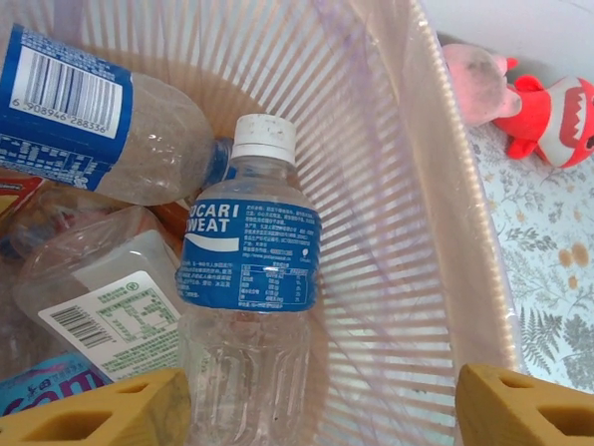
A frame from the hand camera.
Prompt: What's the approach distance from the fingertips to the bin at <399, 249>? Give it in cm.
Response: 6.4

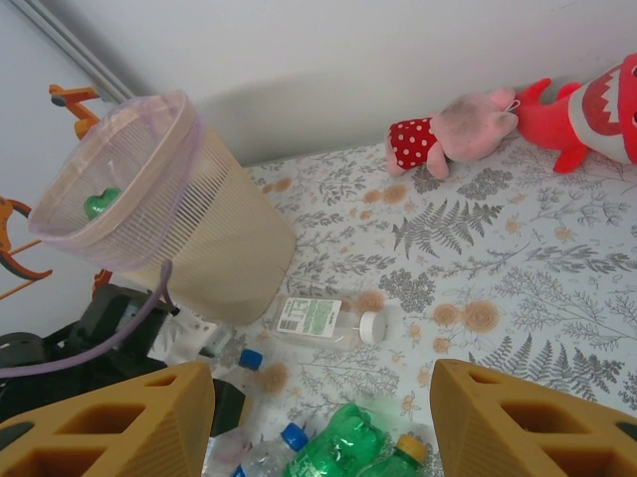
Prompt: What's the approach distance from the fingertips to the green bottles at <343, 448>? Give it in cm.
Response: 19.7

